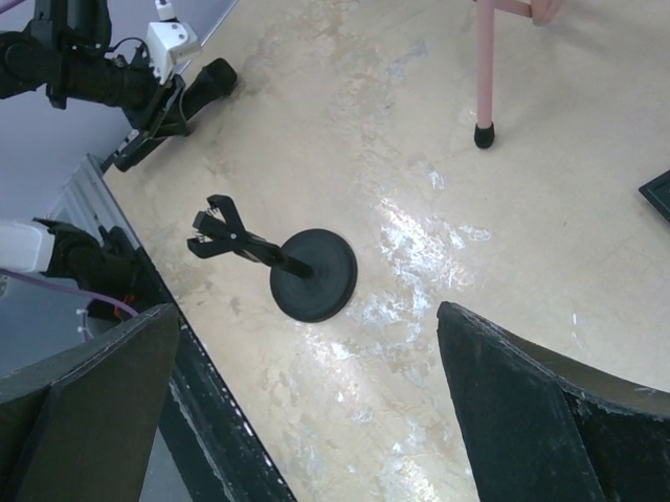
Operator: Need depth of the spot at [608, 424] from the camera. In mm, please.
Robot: 67 millimetres
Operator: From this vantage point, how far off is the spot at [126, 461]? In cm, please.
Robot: 10.4 centimetres
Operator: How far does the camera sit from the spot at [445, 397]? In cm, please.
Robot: 43.5 centimetres
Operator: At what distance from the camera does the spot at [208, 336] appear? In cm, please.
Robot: 58.2 centimetres
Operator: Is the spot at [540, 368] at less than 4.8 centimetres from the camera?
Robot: No
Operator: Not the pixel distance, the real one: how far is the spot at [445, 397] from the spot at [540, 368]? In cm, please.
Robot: 36.8 centimetres
